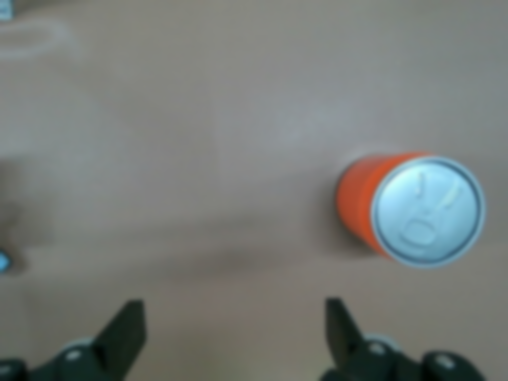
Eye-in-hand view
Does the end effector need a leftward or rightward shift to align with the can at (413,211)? right
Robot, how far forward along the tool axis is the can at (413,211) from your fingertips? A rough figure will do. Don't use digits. twenty-nine centimetres
